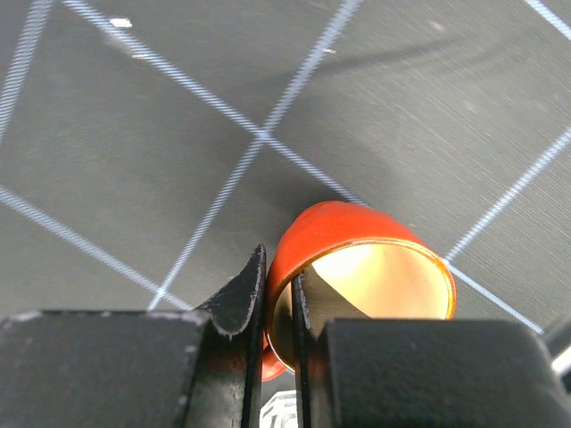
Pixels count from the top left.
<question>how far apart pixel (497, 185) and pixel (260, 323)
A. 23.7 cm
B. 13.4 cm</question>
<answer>B.</answer>
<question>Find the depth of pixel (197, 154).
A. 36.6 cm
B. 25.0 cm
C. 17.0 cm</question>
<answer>C.</answer>
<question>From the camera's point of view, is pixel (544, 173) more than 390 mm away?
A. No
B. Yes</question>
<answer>A.</answer>
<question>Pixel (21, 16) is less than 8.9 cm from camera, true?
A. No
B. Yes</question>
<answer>A.</answer>
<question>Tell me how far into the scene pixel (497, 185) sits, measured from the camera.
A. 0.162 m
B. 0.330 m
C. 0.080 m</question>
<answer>A.</answer>
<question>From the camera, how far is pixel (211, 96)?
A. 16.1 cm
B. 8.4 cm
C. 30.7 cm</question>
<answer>A.</answer>
